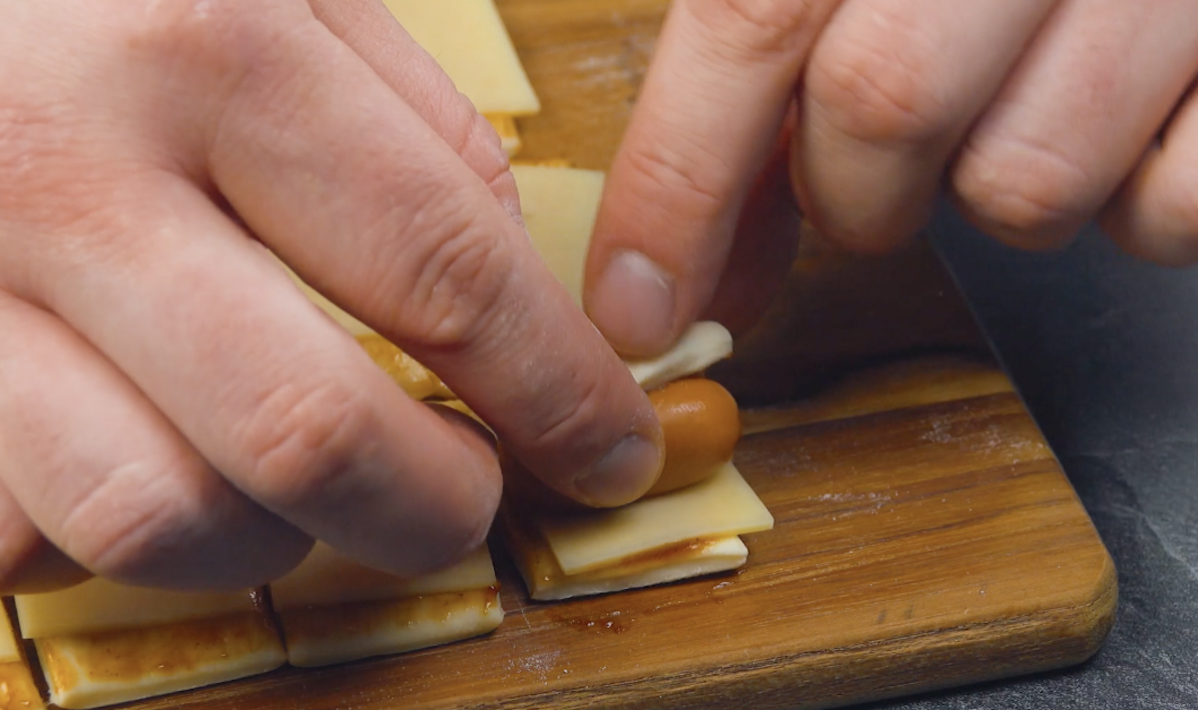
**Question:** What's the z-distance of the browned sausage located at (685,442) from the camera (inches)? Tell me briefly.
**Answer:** Looks like 11.5 inches.

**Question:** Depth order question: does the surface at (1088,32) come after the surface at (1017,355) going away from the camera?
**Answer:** No.

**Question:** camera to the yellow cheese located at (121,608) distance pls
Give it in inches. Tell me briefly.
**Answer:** 10.6 inches.

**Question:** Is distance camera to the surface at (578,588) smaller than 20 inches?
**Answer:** Yes.

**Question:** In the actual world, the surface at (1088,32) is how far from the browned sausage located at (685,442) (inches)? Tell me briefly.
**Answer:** 3.6 inches or so.

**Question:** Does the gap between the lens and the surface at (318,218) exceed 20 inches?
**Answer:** No.

